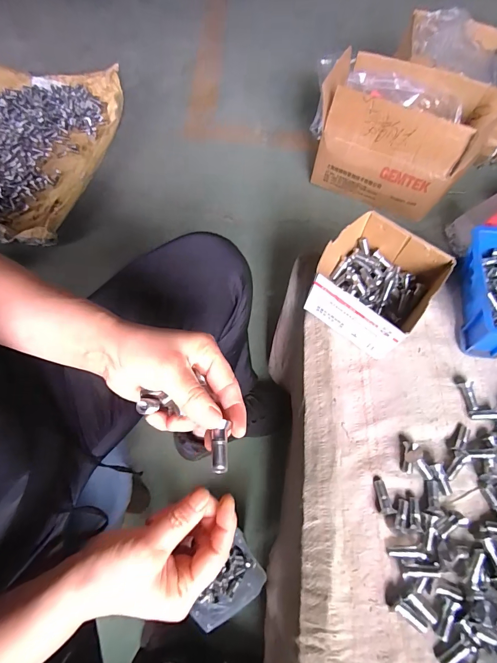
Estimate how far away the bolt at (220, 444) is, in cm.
25.0
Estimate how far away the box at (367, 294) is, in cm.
48.4
